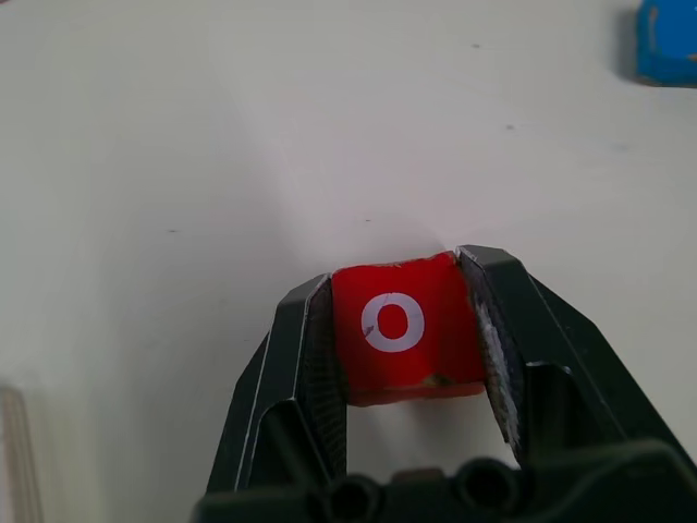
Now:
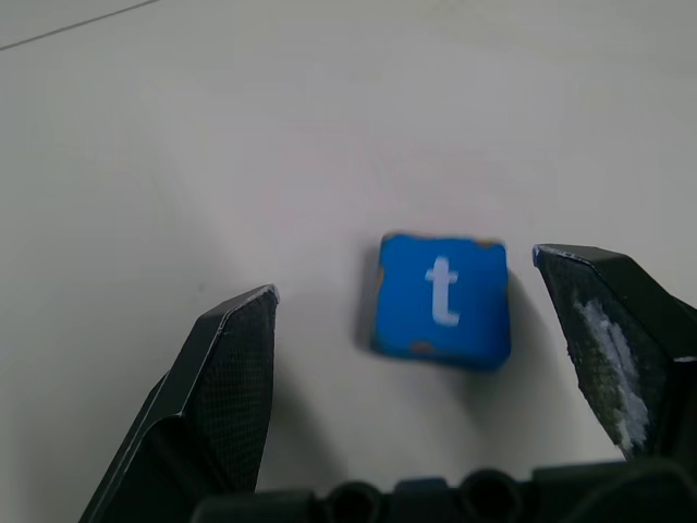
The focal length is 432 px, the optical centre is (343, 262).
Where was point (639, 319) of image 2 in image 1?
on the gripper
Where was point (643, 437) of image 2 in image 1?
on the gripper
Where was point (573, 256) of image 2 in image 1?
on the gripper
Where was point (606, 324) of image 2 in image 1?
on the gripper
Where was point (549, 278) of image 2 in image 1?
on the gripper
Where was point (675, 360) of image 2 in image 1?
on the gripper
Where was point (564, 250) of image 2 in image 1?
on the gripper
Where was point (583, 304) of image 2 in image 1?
on the gripper
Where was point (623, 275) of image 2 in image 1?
on the gripper
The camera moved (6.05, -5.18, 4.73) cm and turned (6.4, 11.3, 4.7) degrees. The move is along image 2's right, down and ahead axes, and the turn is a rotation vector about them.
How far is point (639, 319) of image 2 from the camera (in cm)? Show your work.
Same point in image 1: it moves with the camera, so can't triangulate
Estimated depth ≈ 6.3 cm
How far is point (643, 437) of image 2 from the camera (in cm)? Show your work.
Same point in image 1: it moves with the camera, so can't triangulate
Estimated depth ≈ 6.5 cm
